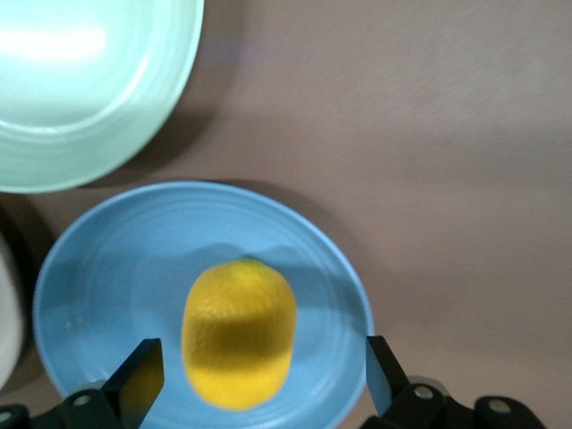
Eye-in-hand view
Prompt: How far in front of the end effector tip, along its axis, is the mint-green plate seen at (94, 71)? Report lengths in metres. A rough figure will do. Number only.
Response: 0.03

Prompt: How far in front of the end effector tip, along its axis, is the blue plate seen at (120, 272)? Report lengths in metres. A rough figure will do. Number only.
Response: 0.04

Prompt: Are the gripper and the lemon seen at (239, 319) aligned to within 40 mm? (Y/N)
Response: Y

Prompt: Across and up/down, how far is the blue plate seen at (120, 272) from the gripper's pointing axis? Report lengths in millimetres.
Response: 88 left; 22 up

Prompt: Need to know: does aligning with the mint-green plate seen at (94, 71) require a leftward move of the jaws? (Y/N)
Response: Y

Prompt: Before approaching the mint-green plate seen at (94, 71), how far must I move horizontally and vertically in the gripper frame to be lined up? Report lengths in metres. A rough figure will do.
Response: 0.09 left; 0.13 up

